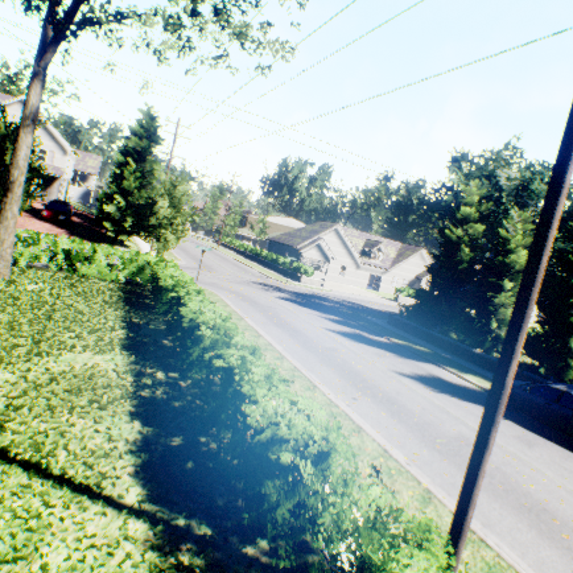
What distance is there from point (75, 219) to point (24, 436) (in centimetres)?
3909

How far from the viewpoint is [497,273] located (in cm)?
2309

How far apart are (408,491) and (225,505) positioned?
367cm

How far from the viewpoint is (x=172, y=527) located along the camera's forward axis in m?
6.18

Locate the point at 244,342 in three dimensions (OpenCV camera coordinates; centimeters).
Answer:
(-97, 138, 1052)

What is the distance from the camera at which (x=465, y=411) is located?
1432cm

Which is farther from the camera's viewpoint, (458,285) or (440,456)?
(458,285)

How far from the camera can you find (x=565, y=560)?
7203 mm

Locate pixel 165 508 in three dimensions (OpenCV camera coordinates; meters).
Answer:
(-1.78, 3.35, 6.59)

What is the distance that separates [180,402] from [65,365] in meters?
3.09

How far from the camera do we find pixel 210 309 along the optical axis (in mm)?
12483

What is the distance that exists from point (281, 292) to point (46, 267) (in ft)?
54.5

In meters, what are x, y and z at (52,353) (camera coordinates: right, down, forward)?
(-5.97, 1.72, 11.52)

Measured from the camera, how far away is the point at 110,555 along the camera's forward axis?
5.56 meters

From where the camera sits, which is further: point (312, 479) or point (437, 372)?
point (437, 372)

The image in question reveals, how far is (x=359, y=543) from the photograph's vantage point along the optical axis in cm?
414

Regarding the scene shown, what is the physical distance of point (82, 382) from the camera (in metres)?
10.1

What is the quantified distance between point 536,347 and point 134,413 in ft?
60.0

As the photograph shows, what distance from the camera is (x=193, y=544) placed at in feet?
19.7

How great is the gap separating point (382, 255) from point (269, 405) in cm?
5522

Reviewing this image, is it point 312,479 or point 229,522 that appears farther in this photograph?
point 229,522

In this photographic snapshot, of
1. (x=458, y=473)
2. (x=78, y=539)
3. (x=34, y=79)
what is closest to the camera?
(x=78, y=539)

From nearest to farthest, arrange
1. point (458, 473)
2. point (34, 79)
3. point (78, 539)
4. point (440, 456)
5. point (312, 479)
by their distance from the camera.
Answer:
point (312, 479), point (78, 539), point (458, 473), point (440, 456), point (34, 79)
